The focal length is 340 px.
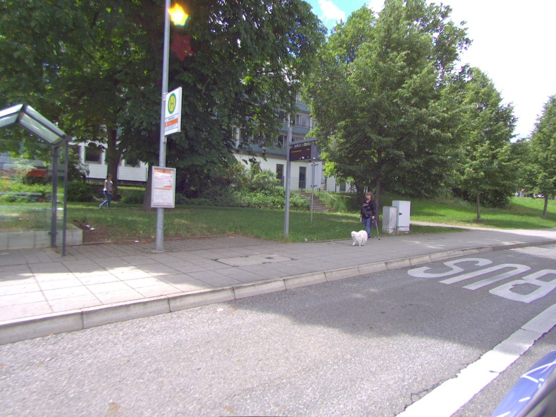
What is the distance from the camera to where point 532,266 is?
28.5ft

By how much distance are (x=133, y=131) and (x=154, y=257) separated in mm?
7603

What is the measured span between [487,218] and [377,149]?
9.57 metres

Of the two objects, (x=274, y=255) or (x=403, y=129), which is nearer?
(x=274, y=255)

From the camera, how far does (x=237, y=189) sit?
26.4 m

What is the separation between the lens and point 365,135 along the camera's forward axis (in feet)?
50.7

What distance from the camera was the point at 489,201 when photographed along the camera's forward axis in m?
32.7

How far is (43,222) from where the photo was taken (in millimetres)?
7966

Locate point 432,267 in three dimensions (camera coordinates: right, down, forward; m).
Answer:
(3.47, 1.27, 8.04)

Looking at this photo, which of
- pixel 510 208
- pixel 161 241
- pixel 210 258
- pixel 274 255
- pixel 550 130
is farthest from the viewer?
pixel 510 208

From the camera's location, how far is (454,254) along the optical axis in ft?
31.7

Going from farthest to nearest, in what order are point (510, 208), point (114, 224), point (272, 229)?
point (510, 208)
point (272, 229)
point (114, 224)

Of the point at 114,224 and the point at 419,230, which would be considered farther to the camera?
the point at 419,230

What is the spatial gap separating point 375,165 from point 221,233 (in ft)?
29.0

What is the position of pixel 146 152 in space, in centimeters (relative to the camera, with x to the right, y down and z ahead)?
(-519, -210, 1324)

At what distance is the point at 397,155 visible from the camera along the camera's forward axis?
14.5m

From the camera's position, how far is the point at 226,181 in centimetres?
2736

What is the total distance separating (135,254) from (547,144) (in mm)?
30492

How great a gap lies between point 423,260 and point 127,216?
8.98 meters

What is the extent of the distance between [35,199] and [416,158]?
19.6 m

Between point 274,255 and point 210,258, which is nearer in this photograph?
point 210,258

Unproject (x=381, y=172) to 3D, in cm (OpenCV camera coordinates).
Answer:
(488, -166, 1676)

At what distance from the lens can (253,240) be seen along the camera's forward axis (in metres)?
9.97
